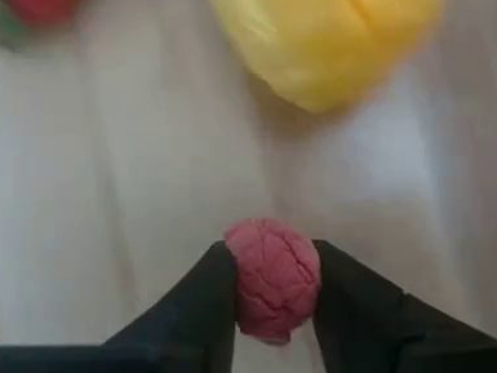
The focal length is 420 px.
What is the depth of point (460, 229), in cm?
11.3
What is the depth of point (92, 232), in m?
0.122
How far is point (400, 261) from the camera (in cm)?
11.4
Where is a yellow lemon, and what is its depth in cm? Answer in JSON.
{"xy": [325, 12], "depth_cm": 7.9}
